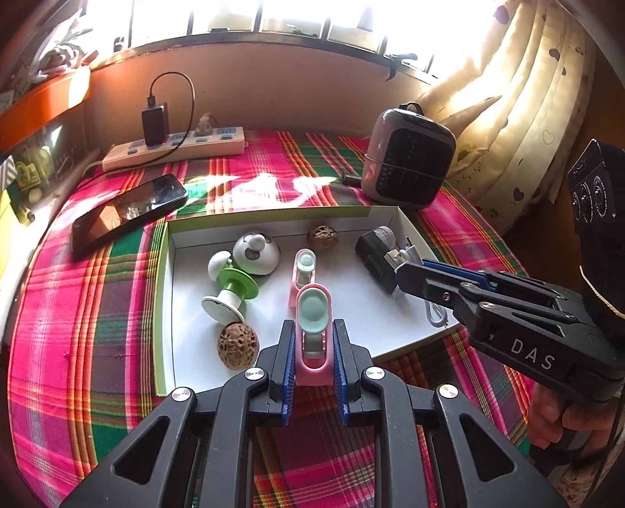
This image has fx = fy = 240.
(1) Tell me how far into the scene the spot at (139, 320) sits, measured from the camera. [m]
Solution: around 0.15 meters
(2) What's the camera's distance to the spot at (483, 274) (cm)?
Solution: around 12 centimeters
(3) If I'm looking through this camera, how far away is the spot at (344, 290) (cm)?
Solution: around 21 centimeters
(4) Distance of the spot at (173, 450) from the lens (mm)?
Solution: around 40 millimeters
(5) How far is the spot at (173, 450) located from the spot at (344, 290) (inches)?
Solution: around 7 inches
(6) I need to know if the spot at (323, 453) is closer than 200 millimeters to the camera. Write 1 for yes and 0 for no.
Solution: 1
